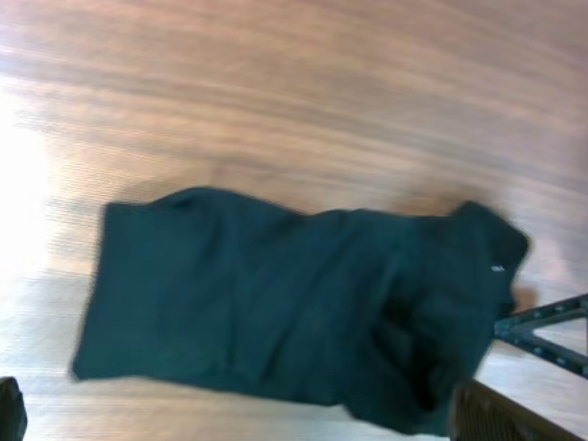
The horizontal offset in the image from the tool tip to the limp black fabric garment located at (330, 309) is 7.2 cm right.
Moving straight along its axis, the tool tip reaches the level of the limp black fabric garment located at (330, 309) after 22.0 cm.
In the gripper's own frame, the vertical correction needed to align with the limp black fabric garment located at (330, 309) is 12.8 cm down.
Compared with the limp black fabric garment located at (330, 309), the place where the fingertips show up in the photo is lower.
